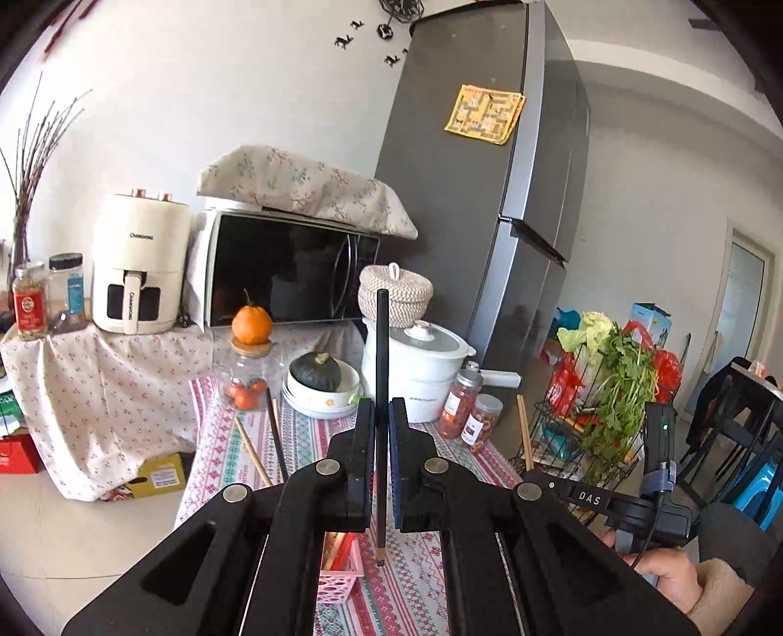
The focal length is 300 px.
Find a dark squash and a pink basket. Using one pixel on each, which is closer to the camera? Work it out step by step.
Dark squash: at (313, 370), depth: about 57.4 cm
Pink basket: at (335, 586), depth: about 21.4 cm
Depths: 21.4 < 57.4
Answer: pink basket
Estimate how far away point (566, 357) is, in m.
0.596
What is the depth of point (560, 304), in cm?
271.1
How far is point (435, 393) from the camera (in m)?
0.612
